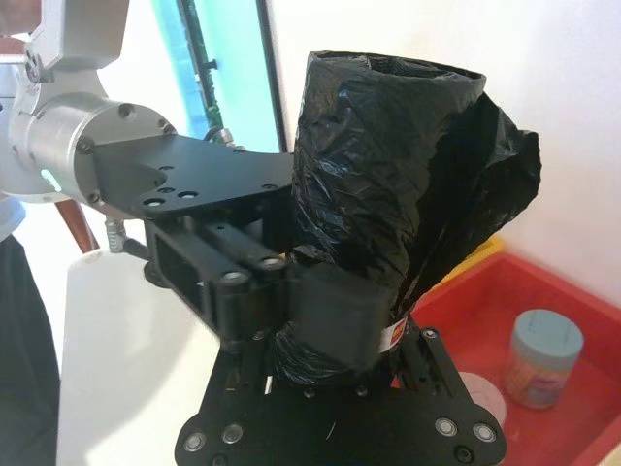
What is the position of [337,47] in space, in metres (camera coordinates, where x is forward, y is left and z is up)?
(0.603, -0.040, 0.295)

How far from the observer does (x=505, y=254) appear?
0.412 metres

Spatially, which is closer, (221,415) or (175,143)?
(221,415)

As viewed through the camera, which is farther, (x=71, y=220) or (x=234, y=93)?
(x=234, y=93)

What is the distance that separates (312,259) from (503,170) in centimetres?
4.8

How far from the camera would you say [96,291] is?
552 millimetres

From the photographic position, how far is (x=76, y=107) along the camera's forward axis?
179mm

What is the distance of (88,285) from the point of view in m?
0.567

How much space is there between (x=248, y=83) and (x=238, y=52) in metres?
0.111

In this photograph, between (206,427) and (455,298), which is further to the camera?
(455,298)

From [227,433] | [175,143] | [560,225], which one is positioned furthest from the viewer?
[560,225]

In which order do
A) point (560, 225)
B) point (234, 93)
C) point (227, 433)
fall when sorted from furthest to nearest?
1. point (234, 93)
2. point (560, 225)
3. point (227, 433)

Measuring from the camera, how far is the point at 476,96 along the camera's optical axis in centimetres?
7.8

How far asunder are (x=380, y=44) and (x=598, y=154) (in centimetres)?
30.4

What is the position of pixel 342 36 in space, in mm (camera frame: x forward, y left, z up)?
(582, -46, 301)

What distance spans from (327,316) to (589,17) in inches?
13.85

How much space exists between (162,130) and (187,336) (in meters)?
0.333

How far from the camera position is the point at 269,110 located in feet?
3.198

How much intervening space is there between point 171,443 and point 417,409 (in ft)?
1.106

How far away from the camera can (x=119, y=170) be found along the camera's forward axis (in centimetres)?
15.5

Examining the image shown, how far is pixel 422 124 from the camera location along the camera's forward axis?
74 mm

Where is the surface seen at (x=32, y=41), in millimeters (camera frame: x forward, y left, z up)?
(182, 135, 92)

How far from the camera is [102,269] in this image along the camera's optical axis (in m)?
0.591
